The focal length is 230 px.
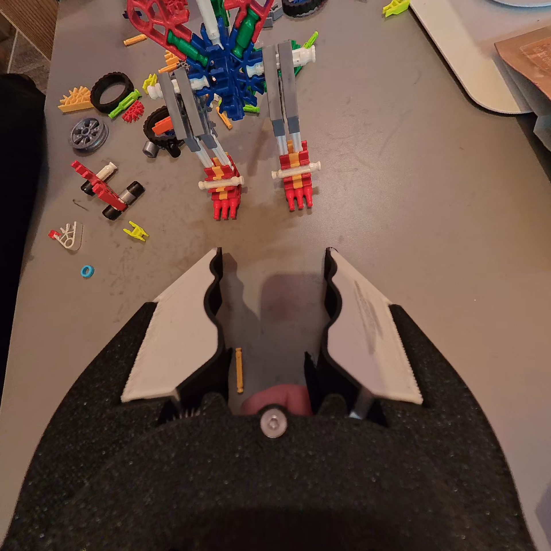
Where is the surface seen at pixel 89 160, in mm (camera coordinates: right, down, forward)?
(-175, -108, 218)

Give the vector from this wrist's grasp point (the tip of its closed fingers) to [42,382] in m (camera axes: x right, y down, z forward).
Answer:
(-0.170, 0.093, 0.016)

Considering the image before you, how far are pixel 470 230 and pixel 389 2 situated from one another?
21.4 cm

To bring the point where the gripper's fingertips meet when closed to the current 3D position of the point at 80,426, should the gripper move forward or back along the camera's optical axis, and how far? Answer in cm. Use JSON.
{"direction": "back", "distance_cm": 9.9}

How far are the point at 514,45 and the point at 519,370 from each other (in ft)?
0.686

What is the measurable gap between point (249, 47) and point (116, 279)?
0.172 metres

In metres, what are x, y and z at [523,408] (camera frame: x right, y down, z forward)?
(0.123, 0.066, 0.115)

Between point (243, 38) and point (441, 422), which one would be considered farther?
point (243, 38)

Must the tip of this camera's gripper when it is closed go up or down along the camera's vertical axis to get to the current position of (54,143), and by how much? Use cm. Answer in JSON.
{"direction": "up", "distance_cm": 11.8}

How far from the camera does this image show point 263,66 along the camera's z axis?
0.109 meters

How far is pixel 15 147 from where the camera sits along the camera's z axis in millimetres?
208

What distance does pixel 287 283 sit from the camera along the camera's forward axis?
154 mm

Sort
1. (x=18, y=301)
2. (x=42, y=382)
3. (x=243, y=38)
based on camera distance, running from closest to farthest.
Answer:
(x=243, y=38)
(x=42, y=382)
(x=18, y=301)

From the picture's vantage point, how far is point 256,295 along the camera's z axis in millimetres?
156

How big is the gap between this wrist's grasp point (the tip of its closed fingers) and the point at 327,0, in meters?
0.248

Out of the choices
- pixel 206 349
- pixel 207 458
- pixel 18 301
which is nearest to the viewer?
pixel 207 458

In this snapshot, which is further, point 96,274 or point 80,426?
point 96,274

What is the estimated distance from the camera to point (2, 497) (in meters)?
0.152

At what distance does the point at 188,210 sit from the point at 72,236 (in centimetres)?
10.5

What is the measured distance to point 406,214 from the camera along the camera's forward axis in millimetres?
150

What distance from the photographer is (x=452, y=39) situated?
0.172 meters

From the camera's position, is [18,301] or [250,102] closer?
[250,102]

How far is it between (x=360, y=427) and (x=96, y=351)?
190 millimetres

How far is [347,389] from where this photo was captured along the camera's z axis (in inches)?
2.65

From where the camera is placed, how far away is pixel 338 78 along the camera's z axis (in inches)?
7.38

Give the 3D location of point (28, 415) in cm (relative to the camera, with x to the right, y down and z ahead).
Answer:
(-17.5, 9.9, 16.4)
